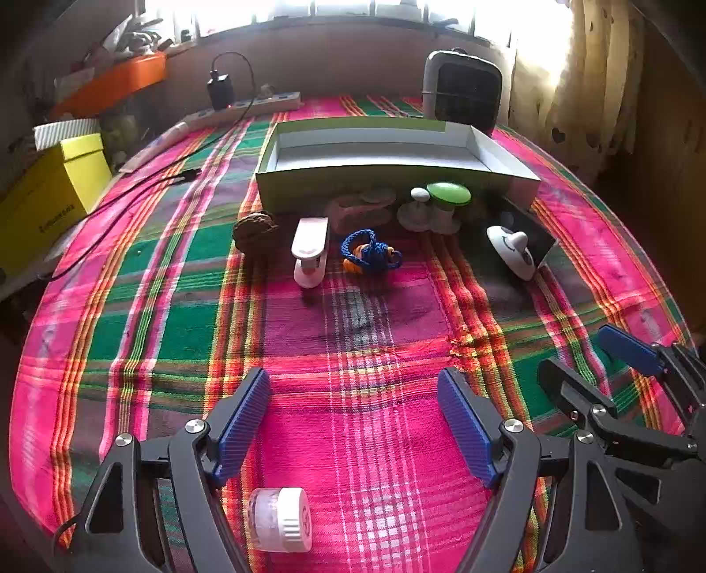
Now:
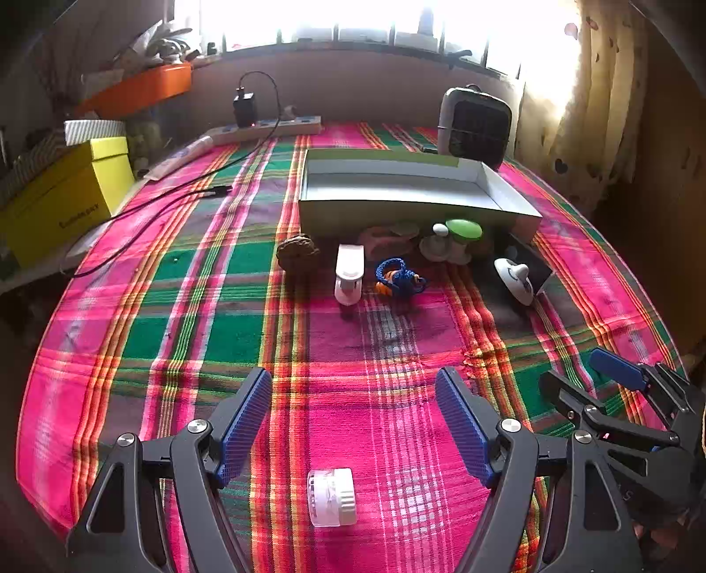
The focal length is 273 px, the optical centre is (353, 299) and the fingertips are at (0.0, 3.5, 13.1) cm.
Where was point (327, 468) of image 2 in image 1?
[275, 487]
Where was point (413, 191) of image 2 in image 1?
[391, 157]
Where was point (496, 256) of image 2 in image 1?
[488, 223]
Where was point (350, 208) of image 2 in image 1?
[314, 177]
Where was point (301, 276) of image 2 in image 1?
[260, 257]
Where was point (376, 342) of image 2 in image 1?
[342, 330]
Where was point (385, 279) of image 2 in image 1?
[351, 255]
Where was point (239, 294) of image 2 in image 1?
[196, 283]
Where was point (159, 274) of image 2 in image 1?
[123, 268]
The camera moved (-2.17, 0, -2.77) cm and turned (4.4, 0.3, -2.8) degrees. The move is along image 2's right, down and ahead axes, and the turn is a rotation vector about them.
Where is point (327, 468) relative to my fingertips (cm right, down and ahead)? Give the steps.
In image 1: (275, 487)
Lens distortion: too large to triangulate
Depth by eye ~ 11.4 cm
Right of the camera ~ -1.3 cm
Down from the camera ~ 8.2 cm
Offset = (right, down, depth) - fingertips = (-1.3, 8.2, 11.4) - (0.0, 3.5, 13.1) = (-1.3, 4.7, -1.7) cm
Is that point where the fingertips would close? no
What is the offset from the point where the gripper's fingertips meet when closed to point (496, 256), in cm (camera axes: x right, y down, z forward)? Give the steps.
In image 1: (488, 223)
Lens distortion: too large to triangulate
Depth by eye ~ 22.5 cm
Right of the camera ~ 13.2 cm
Down from the camera ~ -4.0 cm
Offset = (right, down, depth) - fingertips = (13.2, -4.0, 22.5) - (0.0, 3.5, 13.1) = (13.2, -7.5, 9.4) cm
Is that point where the fingertips would close? no
